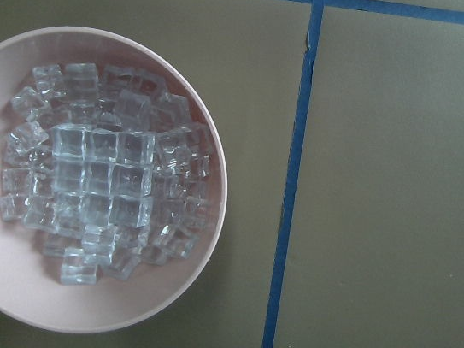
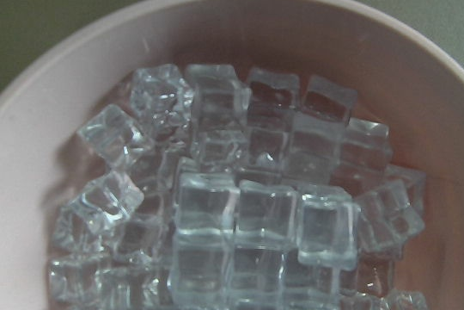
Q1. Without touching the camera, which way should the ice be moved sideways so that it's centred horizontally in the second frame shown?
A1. right

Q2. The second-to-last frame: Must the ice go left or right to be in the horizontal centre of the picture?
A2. right

